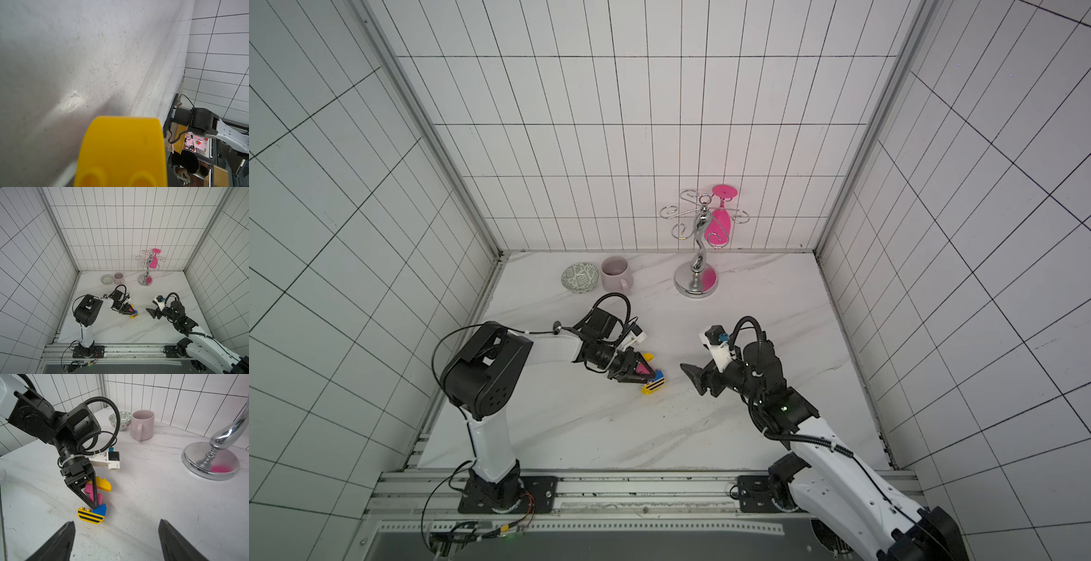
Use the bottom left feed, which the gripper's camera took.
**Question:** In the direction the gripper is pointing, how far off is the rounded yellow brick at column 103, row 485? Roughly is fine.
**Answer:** About 16 centimetres

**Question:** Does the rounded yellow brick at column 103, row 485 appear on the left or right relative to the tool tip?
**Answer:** Left

